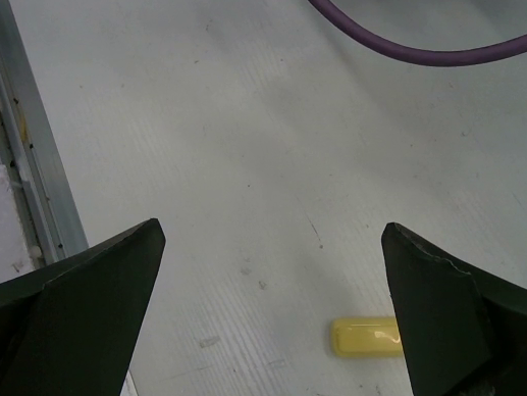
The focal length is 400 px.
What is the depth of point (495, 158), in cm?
28.0
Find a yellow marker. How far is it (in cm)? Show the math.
Location: (357, 337)
Edge pixels: (366, 317), (366, 357)
Span in the image = 357 - 317 = 40 px
Physical span: about 2.3 cm
Distance from the camera = focal length * physical span / span in the image = 400 * 2.3 / 40 = 23.0 cm
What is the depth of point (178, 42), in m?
0.34
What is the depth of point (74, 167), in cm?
31.7
